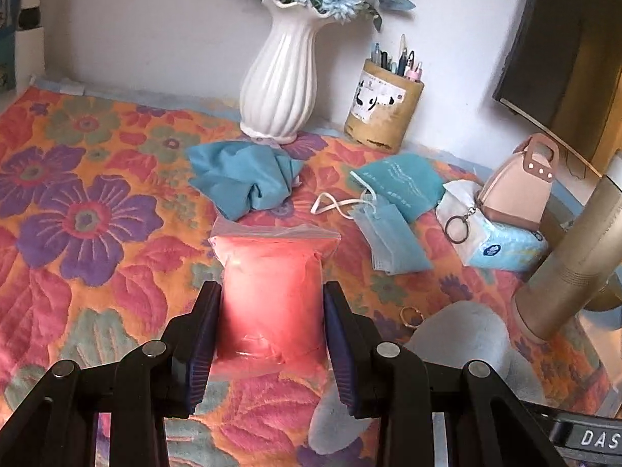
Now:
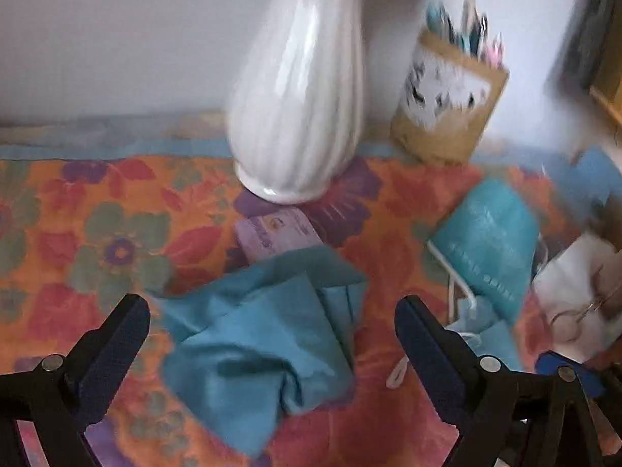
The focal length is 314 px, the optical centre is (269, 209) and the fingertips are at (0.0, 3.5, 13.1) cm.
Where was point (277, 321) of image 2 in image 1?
[252, 160]
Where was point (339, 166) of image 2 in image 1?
[297, 125]
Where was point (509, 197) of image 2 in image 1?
[421, 164]
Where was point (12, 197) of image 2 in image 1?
[98, 115]
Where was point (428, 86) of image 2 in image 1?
[365, 94]
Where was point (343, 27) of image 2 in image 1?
[302, 48]
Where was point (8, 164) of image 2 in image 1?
[96, 99]
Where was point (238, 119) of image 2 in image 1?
[243, 96]
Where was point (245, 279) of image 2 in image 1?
[239, 149]
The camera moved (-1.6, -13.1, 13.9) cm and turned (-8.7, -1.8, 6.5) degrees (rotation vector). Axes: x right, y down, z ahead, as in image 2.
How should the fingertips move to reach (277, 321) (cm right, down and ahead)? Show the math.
Same point in image 1: (252, 160)
Lens distortion: small
Corrected for the turn = (252, 160) rotated by (8.7, 1.8, -6.5) degrees = (253, 112)
Disparity in y = 112 − 321 = -209 px
Pixels from centre = 112 − 209 = -97 px
Depth = (focal length × move down − pixels from centre × move ahead) / disparity = (314 × (-13.1) − (-97) × 13.9) / (-209) = (-4113.4 − (-1348.3)) / (-209) = -2765.1 / (-209) = 13.2 cm
Right of the camera ≈ 0.3 cm
Down from the camera ≈ 4.9 cm
Offset = (right, down, depth) − fingertips = (0.3, 4.9, 13.2) − (0.0, 3.5, 13.1) = (0.3, 1.4, 0.1) cm
Would the fingertips close on that exact spot? maybe
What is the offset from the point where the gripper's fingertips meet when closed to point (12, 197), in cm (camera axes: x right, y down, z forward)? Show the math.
Same point in image 1: (98, 115)
Lens distortion: too large to triangulate
Depth by eye ≈ 17.7 cm
Right of the camera ≈ -19.4 cm
Down from the camera ≈ -0.9 cm
Offset = (right, down, depth) − fingertips = (-19.4, -0.9, 17.7) − (0.0, 3.5, 13.1) = (-19.4, -4.4, 4.6) cm
Would the fingertips close on that exact spot? no
